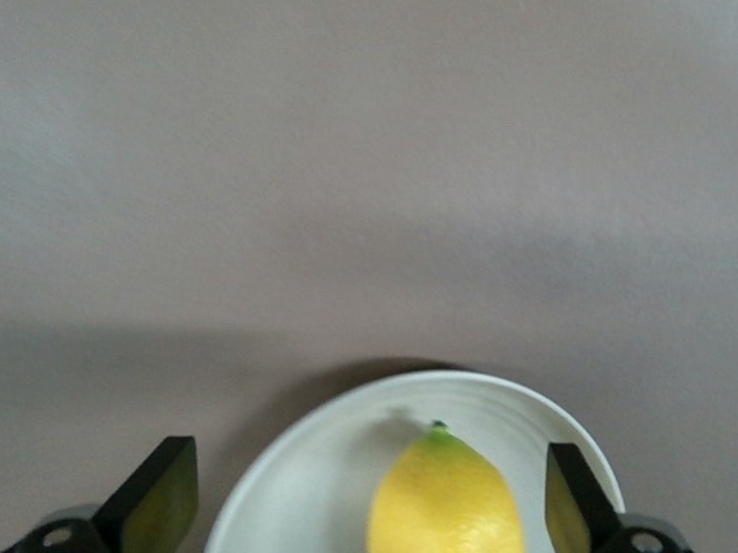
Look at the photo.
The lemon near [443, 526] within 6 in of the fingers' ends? yep
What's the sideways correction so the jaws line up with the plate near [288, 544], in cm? left by 4 cm
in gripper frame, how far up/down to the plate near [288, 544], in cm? down by 8 cm
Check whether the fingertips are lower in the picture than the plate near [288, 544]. nope
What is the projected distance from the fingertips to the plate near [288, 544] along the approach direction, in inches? ~4 in
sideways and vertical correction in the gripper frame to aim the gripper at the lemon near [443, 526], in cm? right by 2 cm, down by 5 cm
